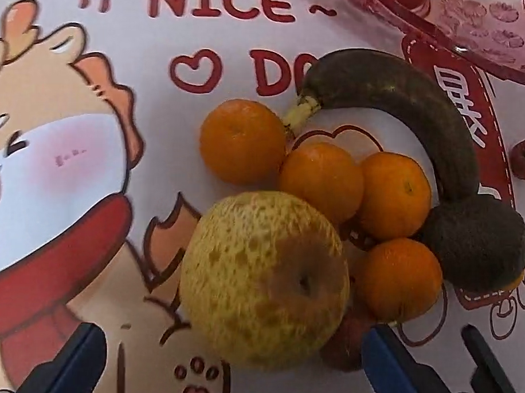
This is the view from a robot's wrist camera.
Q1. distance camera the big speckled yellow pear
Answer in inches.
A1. 4.4 inches

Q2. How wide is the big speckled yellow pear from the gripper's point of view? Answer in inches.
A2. 2.5 inches

